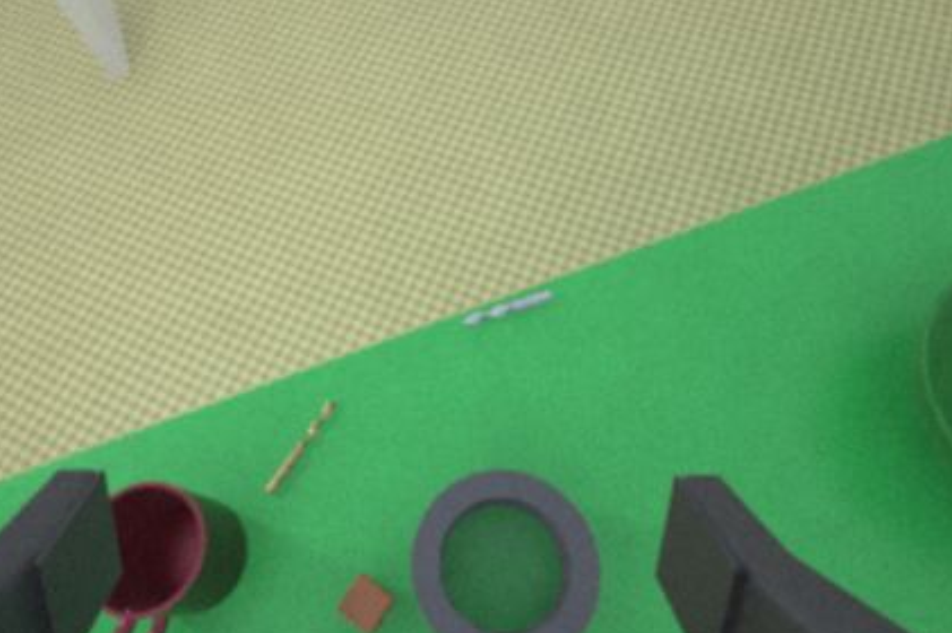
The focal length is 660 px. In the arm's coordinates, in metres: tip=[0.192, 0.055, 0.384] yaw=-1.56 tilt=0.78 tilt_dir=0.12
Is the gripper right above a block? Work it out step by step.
Block: at (367, 604)
Spot straight below the gripper: (448, 572)
Gap right in the picture ≈ -0.049 m
Gap up in the picture ≈ -0.018 m
Picture right, in the arm's axes = (cos(yaw), sin(yaw)) = (cos(-1.56), sin(-1.56)) = (0.011, -1.000)
Picture up, in the arm's axes = (-sin(yaw), cos(yaw)) = (1.000, 0.011)
Move = gap right × picture right + gap up × picture up = -0.049 × (0.011, -1.000) + (-0.018) × (1.000, 0.011) = (-0.019, 0.049) m
New position = tip + move = (0.192, 0.055) + (-0.019, 0.049) = (0.173, 0.104) m
Length of the move = √((-0.019)² + 0.049²) = 0.053 m
Lined up (within 0.02 m)? 0.053 ≥ 0.02, so no
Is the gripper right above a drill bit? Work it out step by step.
Drill bit: at (299, 451)
Spot straight below the gripper: (448, 572)
Gap right in the picture ≈ -0.103 m
Gap up in the picture ≈ 0.079 m
Picture right, in the arm's axes = (cos(yaw), sin(yaw)) = (cos(-1.56), sin(-1.56)) = (0.011, -1.000)
Picture up, in the arm's axes = (-sin(yaw), cos(yaw)) = (1.000, 0.011)
Move = gap right × picture right + gap up × picture up = -0.103 × (0.011, -1.000) + 0.079 × (1.000, 0.011) = (0.078, 0.104) m
New position = tip + move = (0.192, 0.055) + (0.078, 0.104) = (0.270, 0.159) m
Length of the move = √(0.078² + 0.104²) = 0.130 m
Lined up (within 0.02 m)? 0.130 ≥ 0.02, so no
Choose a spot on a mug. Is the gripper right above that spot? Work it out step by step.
Mug: at (166, 564)
Spot straight below the gripper: (448, 572)
Gap right in the picture ≈ -0.189 m
Gap up in the picture ≈ 0.005 m
Picture right, in the arm's axes = (cos(yaw), sin(yaw)) = (cos(-1.56), sin(-1.56)) = (0.011, -1.000)
Picture up, in the arm's axes = (-sin(yaw), cos(yaw)) = (1.000, 0.011)
Move = gap right × picture right + gap up × picture up = -0.189 × (0.011, -1.000) + 0.005 × (1.000, 0.011) = (0.003, 0.189) m
New position = tip + move = (0.192, 0.055) + (0.003, 0.189) = (0.195, 0.244) m
Length of the move = √(0.003² + 0.189²) = 0.189 m
Lined up (within 0.02 m)? 0.189 ≥ 0.02, so no
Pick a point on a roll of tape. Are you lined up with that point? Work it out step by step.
Roll of tape: at (575, 570)
Spot straight below the gripper: (448, 572)
Gap right in the picture ≈ 0.073 m
Gap up in the picture ≈ 0.001 m
Picture right, in the arm's axes = (cos(yaw), sin(yaw)) = (cos(-1.56), sin(-1.56)) = (0.011, -1.000)
Picture up, in the arm's axes = (-sin(yaw), cos(yaw)) = (1.000, 0.011)
Move = gap right × picture right + gap up × picture up = 0.073 × (0.011, -1.000) + 0.001 × (1.000, 0.011) = (0.002, -0.073) m
New position = tip + move = (0.192, 0.055) + (0.002, -0.073) = (0.194, -0.018) m
Length of the move = √(0.002² + (-0.073)²) = 0.073 m
Lined up (within 0.02 m)? 0.073 ≥ 0.02, so no
